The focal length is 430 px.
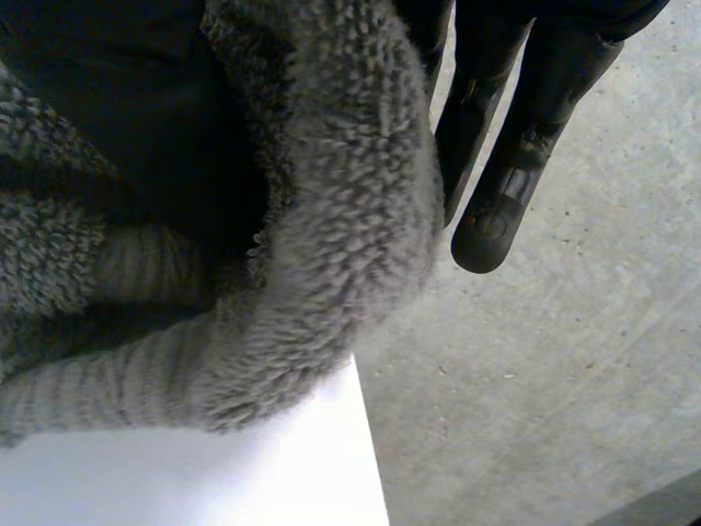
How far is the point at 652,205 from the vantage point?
1.852 feet

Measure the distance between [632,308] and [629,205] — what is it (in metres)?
0.17

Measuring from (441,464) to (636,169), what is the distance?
0.55 meters

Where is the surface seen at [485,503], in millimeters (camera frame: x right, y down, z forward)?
(263, 463, 811)

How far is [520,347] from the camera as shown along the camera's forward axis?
25.49 inches

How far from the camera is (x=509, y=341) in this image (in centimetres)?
64.0

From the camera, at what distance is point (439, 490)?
781mm

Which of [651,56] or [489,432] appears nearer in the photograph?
[651,56]

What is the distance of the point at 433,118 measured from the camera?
0.49 metres

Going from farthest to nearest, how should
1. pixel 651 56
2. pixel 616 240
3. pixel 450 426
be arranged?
pixel 450 426, pixel 616 240, pixel 651 56

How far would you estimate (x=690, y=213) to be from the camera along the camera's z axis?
1.888ft

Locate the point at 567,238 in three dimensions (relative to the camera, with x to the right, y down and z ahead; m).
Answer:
(0.295, -0.028, 0.573)

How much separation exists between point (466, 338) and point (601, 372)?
250 mm

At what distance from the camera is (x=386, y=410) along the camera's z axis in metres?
0.68

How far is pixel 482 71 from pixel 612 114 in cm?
48.6

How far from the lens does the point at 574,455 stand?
773mm

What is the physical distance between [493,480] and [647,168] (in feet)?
1.92

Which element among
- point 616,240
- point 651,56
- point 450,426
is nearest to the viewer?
point 651,56

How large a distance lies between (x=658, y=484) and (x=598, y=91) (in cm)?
79.2

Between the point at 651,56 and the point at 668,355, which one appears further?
the point at 668,355

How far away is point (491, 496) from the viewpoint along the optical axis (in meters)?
0.81

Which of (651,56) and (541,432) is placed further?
(541,432)

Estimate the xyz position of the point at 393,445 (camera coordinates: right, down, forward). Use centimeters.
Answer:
(7.8, 31.0, 71.8)
